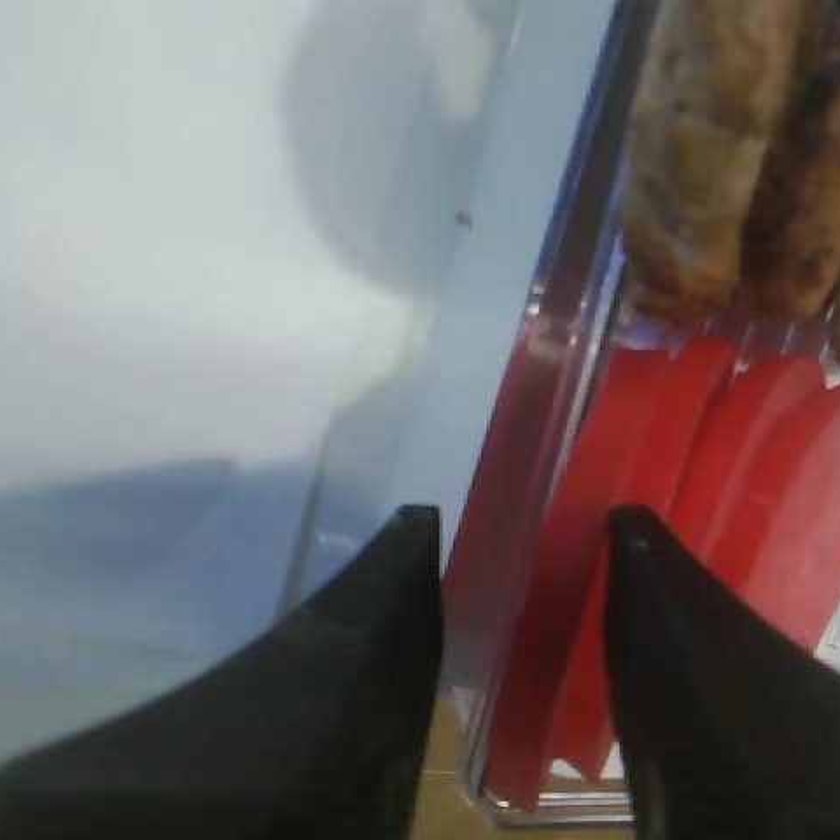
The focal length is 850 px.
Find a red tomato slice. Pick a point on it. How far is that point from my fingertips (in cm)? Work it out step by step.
Where the fingertips would meet: pixel (526, 568), depth ≈ 12.2 cm
Red tomato slice: pixel (518, 748), depth ≈ 13.5 cm
Ahead = object depth - fingertip depth = 13.5 - 12.2 = 1.3 cm
Right of the fingertips ≈ -0.1 cm
Down from the fingertips ≈ 3.1 cm
Straight-line distance = √(ahead² + right² + down²) = √(1.3² + (-0.1)² + 3.1²) = 3.4 cm
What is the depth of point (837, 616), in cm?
22.8
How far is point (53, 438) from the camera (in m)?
0.15
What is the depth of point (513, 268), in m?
0.17
